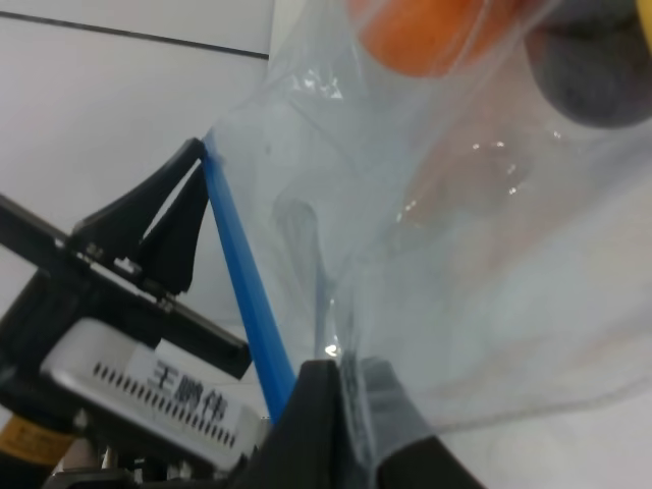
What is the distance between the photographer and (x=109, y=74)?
0.70 metres

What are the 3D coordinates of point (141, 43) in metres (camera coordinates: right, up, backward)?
(-0.205, 0.230, -0.695)

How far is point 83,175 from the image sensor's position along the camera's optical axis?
2.416ft

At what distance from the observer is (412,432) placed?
0.294ft

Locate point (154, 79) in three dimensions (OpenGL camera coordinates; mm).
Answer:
(-196, 195, -716)

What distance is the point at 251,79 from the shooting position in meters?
0.76

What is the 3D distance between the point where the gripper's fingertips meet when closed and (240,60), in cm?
67.9

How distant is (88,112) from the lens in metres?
0.71

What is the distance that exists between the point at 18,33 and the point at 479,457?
623 millimetres

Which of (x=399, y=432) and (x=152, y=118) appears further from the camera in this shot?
(x=152, y=118)

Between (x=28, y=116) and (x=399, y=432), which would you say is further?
(x=28, y=116)

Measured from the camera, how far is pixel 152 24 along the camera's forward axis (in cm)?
69.4

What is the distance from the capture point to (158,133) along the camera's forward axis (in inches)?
29.43

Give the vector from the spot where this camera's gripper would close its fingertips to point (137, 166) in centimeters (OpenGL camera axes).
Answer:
(-23.4, 13.1, -63.7)

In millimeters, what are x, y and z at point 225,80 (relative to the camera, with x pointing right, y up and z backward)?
(-119, 204, -748)

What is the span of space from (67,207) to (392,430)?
73.3cm

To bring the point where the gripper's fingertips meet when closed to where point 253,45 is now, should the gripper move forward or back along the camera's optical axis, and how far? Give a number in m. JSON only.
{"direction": "forward", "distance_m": 0.616}

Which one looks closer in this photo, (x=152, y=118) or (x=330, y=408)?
(x=330, y=408)

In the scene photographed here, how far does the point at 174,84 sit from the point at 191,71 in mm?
24

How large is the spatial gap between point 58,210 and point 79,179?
0.05 metres

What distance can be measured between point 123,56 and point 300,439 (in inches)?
27.12

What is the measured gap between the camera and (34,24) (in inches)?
25.79

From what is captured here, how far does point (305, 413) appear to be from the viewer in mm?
95
